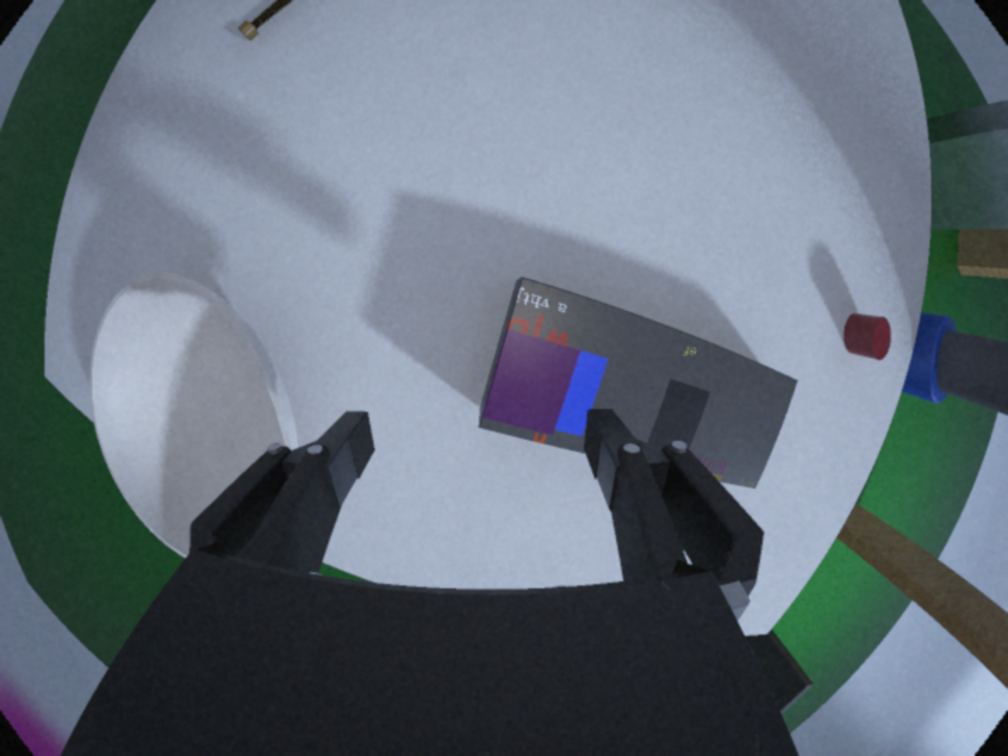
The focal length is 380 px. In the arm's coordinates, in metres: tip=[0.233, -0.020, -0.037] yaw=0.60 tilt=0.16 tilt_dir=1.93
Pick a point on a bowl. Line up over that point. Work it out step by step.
Bowl: pixel (181, 399)
Spot straight below the gripper: (479, 393)
Gap right in the image ≈ -0.195 m
Gap up in the image ≈ -0.001 m
Image right, in the arm's axes = (cos(yaw), sin(yaw)) = (cos(0.60), sin(0.60)) = (0.825, 0.565)
Image up, in the arm's axes = (-sin(yaw), cos(yaw)) = (-0.565, 0.825)
Move = gap right · image right + gap up · image up = -0.195 · (0.825, 0.565) + (-0.001) · (-0.565, 0.825) = (-0.160, -0.111) m
Goal = tip + move = (0.233, -0.020) + (-0.160, -0.111) = (0.073, -0.131) m
Distance to move = √((-0.160)² + (-0.111)²) = 0.195 m
Already lined up (within 0.02 m)? 0.195 ≥ 0.02, so no
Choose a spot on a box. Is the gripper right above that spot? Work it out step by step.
Box: pixel (633, 378)
Spot straight below the gripper: (479, 393)
Gap right in the image ≈ 0.068 m
Gap up in the image ≈ 0.013 m
Image right, in the arm's axes = (cos(yaw), sin(yaw)) = (cos(0.60), sin(0.60)) = (0.825, 0.565)
Image up, in the arm's axes = (-sin(yaw), cos(yaw)) = (-0.565, 0.825)
Move = gap right · image right + gap up · image up = 0.068 · (0.825, 0.565) + 0.013 · (-0.565, 0.825) = (0.049, 0.049) m
Goal = tip + move = (0.233, -0.020) + (0.049, 0.049) = (0.282, 0.029) m
Distance to move = √(0.049² + 0.049²) = 0.069 m
Lined up (within 0.02 m)? 0.069 ≥ 0.02, so no
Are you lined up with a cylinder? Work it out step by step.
Cylinder: pixel (867, 336)
Spot straight below the gripper: (479, 393)
Gap right in the image ≈ 0.259 m
Gap up in the image ≈ 0.036 m
Image right, in the arm's axes = (cos(yaw), sin(yaw)) = (cos(0.60), sin(0.60)) = (0.825, 0.565)
Image up, in the arm's axes = (-sin(yaw), cos(yaw)) = (-0.565, 0.825)
Move = gap right · image right + gap up · image up = 0.259 · (0.825, 0.565) + 0.036 · (-0.565, 0.825) = (0.193, 0.176) m
Goal = tip + move = (0.233, -0.020) + (0.193, 0.176) = (0.426, 0.156) m
Distance to move = √(0.193² + 0.176²) = 0.261 m
Lined up (within 0.02 m)? 0.261 ≥ 0.02, so no
